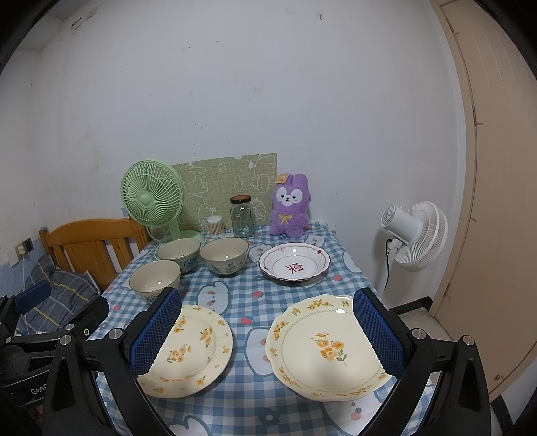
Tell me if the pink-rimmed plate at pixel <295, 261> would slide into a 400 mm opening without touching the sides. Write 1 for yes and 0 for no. 1
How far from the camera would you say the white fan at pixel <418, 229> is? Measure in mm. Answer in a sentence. Seen from the camera, the white fan at pixel <418, 229> lies at a depth of 623 mm.
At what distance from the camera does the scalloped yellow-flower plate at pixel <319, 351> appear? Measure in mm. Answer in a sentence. The picture puts the scalloped yellow-flower plate at pixel <319, 351> at a depth of 282 mm.
